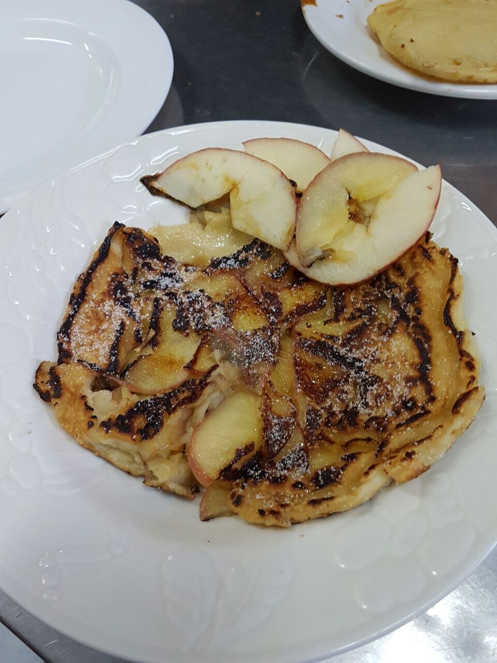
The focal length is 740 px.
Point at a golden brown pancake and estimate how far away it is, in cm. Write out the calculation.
Position in the image: (273, 347)
Edges: (41, 364), (482, 390)
Span in pixels = √((482 - 41)² + (390 - 364)²) = 442 px
Real span ≈ 18.2 cm
Depth = focal length × real span / span in pixels = 740 × 18.2 / 442 = 30.5 cm
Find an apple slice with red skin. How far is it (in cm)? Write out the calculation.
Position in the image: (379, 231)
Edges: (315, 279), (441, 181)
Span in pixels = √((441 - 315)² + (279 - 181)²) = 160 px
Real span ≈ 7.0 cm
Depth = focal length × real span / span in pixels = 740 × 7.0 / 160 = 32.4 cm
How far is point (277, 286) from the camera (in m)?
0.33
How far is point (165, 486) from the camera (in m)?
0.29
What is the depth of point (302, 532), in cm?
27.4
